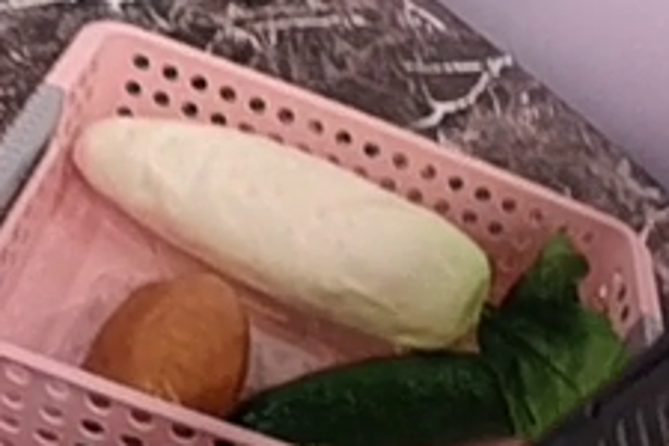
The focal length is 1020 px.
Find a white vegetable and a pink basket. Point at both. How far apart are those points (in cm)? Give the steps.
White vegetable: at (275, 215), depth ≈ 43.4 cm
Pink basket: at (63, 275), depth ≈ 45.2 cm
Difference across the image ≈ 10.1 cm
Depth difference = 45.2 − 43.4 = 1.8 cm
Straight-line distance = √(difference across the image² + depth difference²) = √(10.1² + 1.8²) = 10.3 cm
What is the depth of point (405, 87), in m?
0.69
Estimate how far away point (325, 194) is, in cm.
44.3
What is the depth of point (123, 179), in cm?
44.3
